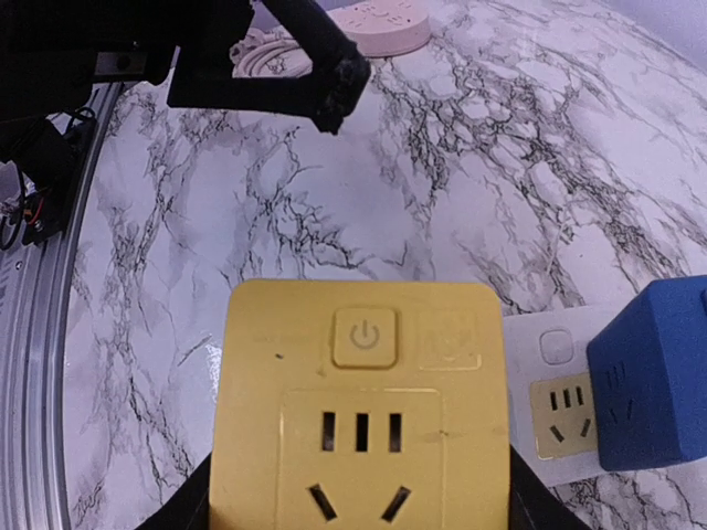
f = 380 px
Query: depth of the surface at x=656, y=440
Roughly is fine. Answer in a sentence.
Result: That's 8 cm.
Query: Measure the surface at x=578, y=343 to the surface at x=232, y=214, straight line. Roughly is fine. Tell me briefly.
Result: Just about 23 cm.
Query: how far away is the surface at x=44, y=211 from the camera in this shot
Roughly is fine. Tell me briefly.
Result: Around 31 cm.
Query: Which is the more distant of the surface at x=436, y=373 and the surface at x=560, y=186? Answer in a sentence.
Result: My answer is the surface at x=560, y=186.
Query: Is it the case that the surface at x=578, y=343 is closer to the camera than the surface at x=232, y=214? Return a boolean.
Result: true
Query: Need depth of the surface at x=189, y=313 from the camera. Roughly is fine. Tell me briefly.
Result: Depth: 23 cm.
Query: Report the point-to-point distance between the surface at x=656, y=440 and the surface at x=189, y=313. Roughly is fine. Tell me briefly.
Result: Estimated: 25 cm.
